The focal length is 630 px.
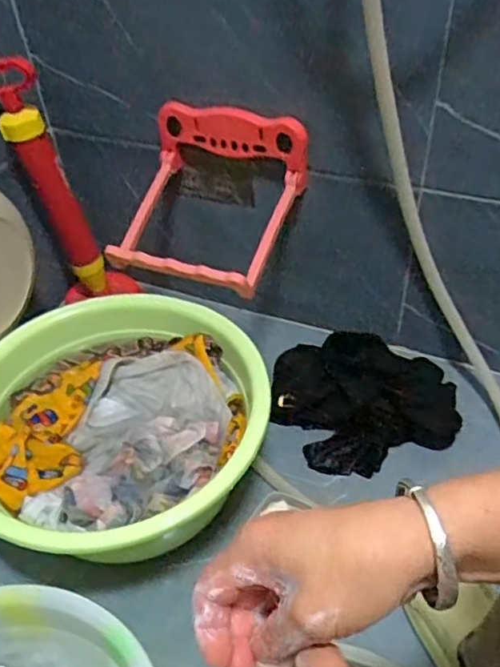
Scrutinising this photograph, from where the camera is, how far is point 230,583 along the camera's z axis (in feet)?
0.949

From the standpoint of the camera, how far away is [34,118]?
94.3 cm

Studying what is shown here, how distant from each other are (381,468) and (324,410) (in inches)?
4.87

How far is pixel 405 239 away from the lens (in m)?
0.935

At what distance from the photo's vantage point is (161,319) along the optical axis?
3.001ft

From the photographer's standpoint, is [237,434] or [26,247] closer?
[237,434]

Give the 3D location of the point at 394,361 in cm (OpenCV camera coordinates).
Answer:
(21.4, 4.5, 93.4)

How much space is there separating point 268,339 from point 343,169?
1.130 ft

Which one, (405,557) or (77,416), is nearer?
(405,557)

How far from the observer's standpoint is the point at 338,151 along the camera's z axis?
2.925 ft

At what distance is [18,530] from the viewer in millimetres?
644

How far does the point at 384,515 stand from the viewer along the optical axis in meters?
0.277

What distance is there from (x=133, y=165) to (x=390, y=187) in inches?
17.69

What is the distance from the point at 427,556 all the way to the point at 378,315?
2.621ft

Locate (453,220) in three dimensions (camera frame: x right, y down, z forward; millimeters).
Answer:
(275, -147, 884)

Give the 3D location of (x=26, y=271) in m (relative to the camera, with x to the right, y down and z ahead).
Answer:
(-0.303, -0.079, 0.866)

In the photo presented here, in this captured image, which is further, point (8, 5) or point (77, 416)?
point (8, 5)

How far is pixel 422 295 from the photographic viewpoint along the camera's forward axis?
98.4 centimetres

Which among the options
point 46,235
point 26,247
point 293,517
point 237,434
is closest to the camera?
point 293,517

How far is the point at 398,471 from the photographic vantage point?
879 millimetres

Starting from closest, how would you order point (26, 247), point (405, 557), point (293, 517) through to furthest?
point (405, 557) → point (293, 517) → point (26, 247)

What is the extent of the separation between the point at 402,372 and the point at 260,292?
0.969 ft

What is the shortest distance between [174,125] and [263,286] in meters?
0.286
